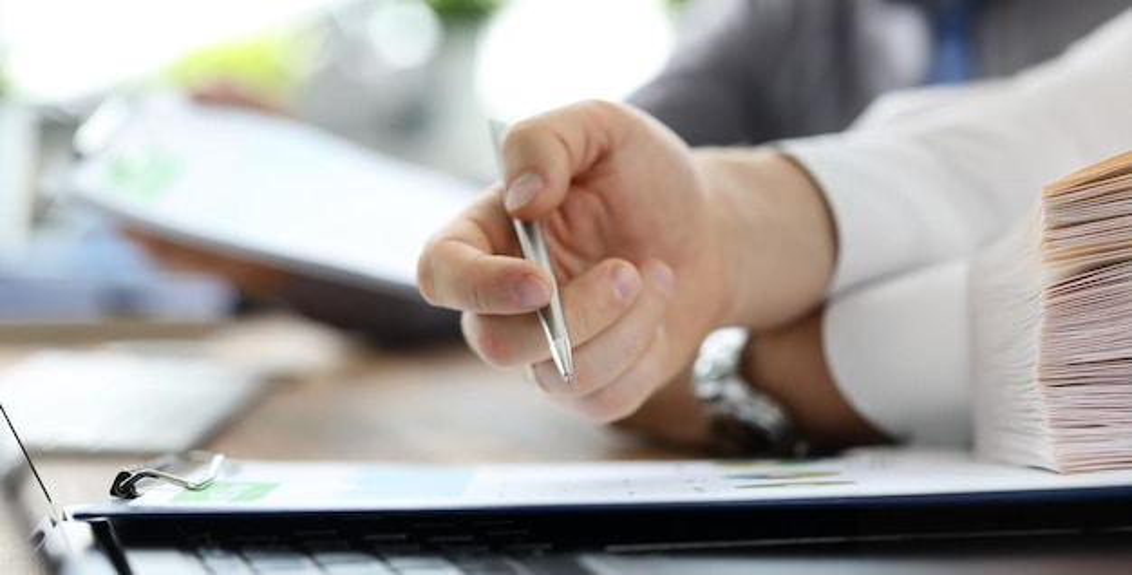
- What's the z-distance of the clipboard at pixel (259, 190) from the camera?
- Roughly 1144 mm.
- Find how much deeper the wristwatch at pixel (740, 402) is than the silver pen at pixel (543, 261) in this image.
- Estimated 138 mm.
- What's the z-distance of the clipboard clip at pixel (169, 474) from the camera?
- 663 mm from the camera.
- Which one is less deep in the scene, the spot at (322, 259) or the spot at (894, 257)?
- the spot at (894, 257)
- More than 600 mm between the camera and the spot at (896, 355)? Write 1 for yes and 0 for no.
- 1
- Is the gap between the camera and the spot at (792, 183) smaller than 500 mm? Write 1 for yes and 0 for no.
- 0
